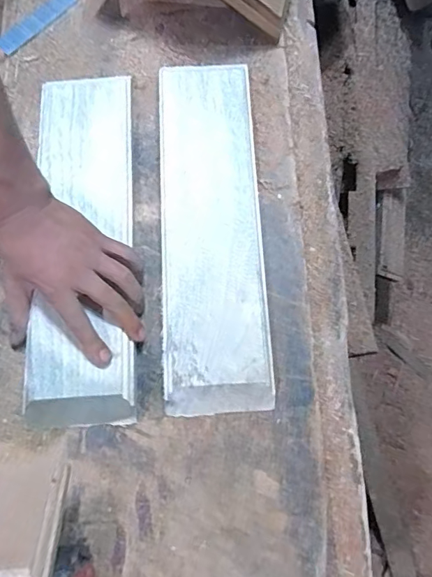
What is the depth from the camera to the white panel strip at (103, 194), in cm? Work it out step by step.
Opposite edges: (78, 78), (78, 427)
True span across the line of sight ~ 37.3 cm
Apparent span = 427 - 78 = 349 px
Focal length ~ 470 px
Depth = focal length * true span / apparent span = 470 * 37.3 / 349 = 50.2 cm
